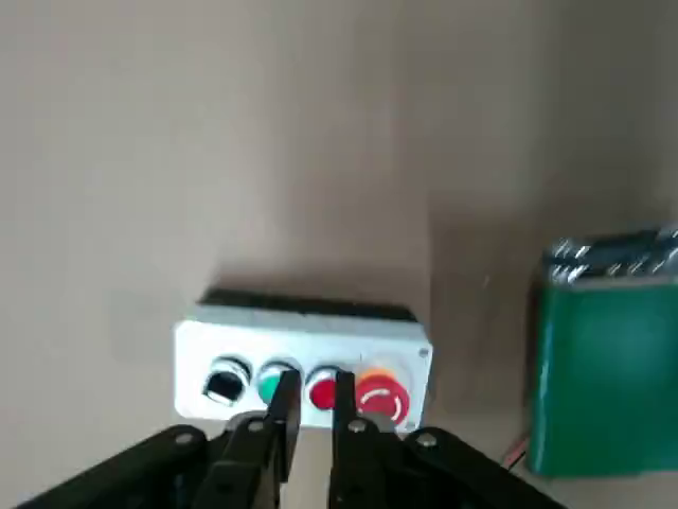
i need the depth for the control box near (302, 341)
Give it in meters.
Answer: Approx. 0.272 m.
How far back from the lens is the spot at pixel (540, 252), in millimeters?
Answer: Approx. 332 mm.
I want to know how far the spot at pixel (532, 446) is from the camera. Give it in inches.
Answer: Approx. 12.2 in.
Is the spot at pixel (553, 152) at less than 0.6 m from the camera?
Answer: Yes.
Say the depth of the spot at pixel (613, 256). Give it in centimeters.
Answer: Approx. 28.4 cm.
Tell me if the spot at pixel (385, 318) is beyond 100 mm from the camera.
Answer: Yes.
